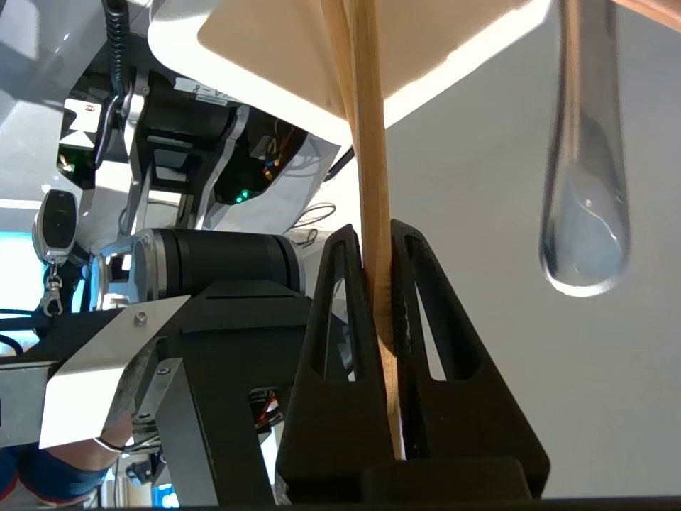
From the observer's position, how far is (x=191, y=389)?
1.214 feet

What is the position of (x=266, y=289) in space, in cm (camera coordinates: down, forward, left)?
(3.7, 48.4, 7.8)

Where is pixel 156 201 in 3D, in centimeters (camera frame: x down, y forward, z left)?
(-9.1, 76.2, 30.8)

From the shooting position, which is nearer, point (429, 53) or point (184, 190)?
point (429, 53)

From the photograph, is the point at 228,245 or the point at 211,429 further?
the point at 228,245

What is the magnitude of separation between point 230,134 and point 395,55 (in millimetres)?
626

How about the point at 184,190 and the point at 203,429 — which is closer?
the point at 203,429

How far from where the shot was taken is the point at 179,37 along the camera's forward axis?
0.103m

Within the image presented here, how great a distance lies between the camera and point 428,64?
0.130 metres

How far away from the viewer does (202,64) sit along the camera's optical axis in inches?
4.35

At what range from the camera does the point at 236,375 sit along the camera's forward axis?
397mm

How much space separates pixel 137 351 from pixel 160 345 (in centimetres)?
2.0

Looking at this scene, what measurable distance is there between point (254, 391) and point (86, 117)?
0.475 m

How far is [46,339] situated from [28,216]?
1.714 feet

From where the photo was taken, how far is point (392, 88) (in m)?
0.137

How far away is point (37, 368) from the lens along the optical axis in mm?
326

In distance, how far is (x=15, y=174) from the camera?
640 millimetres
